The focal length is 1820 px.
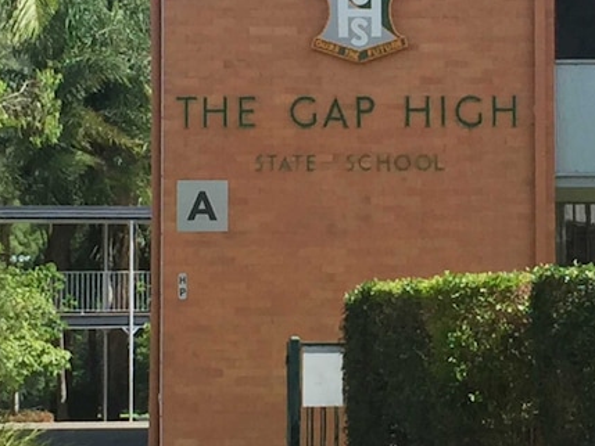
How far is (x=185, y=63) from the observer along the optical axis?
22867 mm

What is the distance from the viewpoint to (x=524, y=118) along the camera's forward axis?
894 inches

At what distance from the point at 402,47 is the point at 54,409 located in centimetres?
2717

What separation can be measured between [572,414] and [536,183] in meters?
8.88

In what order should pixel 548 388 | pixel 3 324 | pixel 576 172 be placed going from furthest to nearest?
1. pixel 3 324
2. pixel 576 172
3. pixel 548 388

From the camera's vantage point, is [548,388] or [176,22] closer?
[548,388]

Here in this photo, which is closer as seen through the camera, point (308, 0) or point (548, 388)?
point (548, 388)

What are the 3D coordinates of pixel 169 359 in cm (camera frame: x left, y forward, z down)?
(159, 2281, 170)

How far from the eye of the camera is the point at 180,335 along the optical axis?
22.9 metres

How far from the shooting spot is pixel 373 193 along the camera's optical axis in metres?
22.7

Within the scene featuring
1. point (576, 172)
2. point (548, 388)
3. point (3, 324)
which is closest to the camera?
point (548, 388)

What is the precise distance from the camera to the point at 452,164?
896 inches

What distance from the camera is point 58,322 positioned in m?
36.2

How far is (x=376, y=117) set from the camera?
22.8m

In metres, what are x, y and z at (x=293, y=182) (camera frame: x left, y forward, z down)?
(0.05, 22.79, -0.51)

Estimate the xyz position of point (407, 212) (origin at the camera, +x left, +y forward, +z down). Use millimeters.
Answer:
(-1371, 22761, -130)

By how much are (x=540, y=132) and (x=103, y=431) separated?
1618 centimetres

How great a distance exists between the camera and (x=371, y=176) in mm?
22758

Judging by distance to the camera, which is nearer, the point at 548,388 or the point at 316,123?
the point at 548,388

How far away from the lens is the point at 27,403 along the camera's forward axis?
49.3 metres

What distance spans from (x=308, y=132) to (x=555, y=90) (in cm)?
314

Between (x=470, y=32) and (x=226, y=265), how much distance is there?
424cm

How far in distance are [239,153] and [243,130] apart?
28 centimetres
